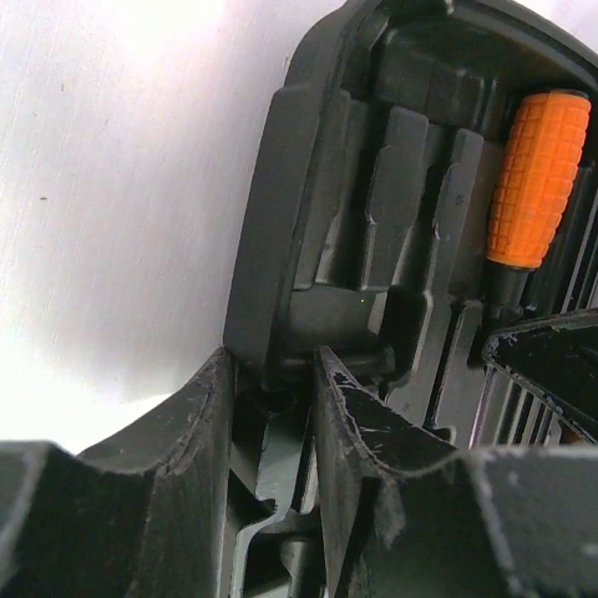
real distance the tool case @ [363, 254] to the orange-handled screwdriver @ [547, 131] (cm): 8
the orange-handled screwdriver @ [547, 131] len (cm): 8
